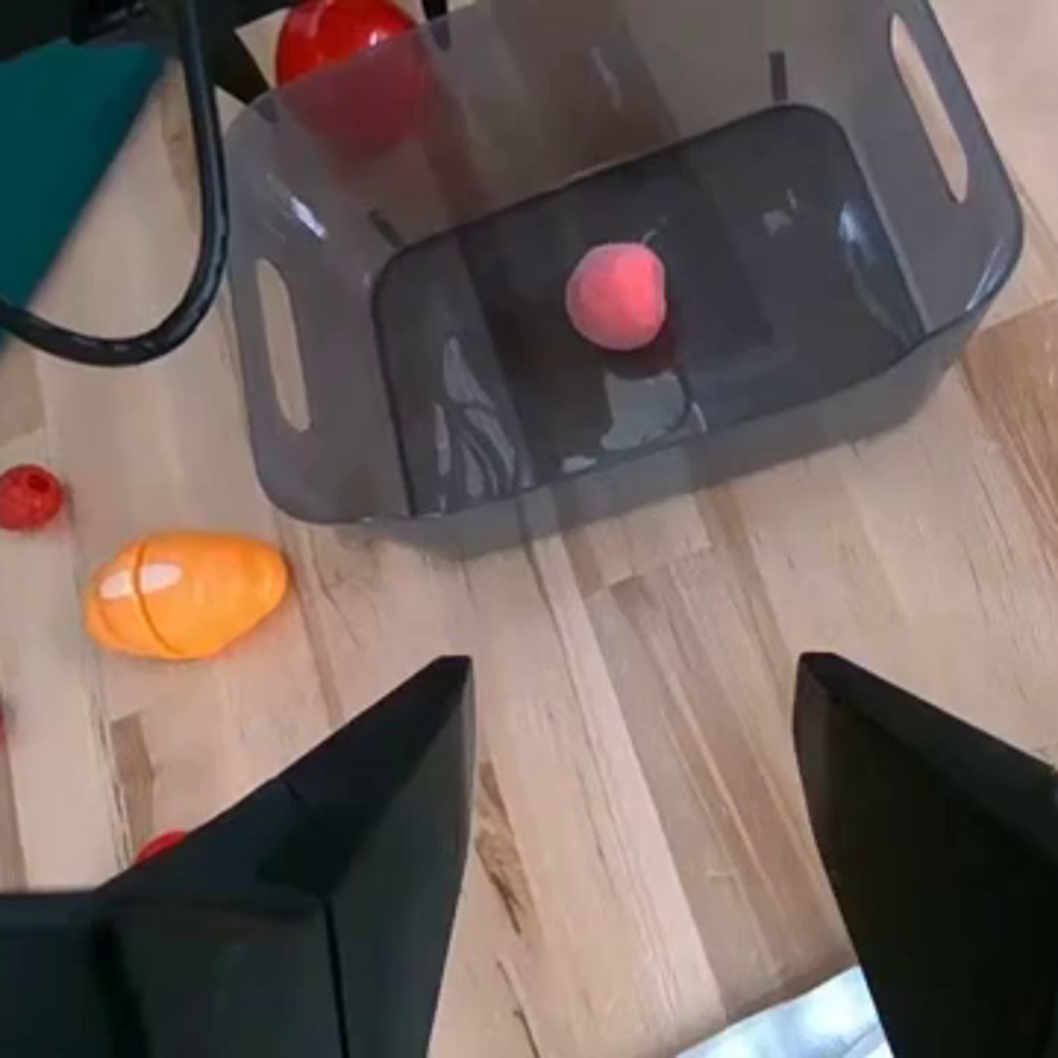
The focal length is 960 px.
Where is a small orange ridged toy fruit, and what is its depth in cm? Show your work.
Location: (189, 589)
Edge pixels: (89, 595), (283, 595)
Size in pixels = 283 - 89 = 194 px
Physical size: about 6.3 cm
Depth = focal length * physical size / size in pixels = 960 * 6.3 / 194 = 31.2 cm
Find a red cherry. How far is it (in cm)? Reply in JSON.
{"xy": [24, 498], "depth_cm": 35.1}
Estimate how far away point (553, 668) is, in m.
0.301
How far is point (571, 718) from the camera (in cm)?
29.6
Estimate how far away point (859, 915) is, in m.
0.089
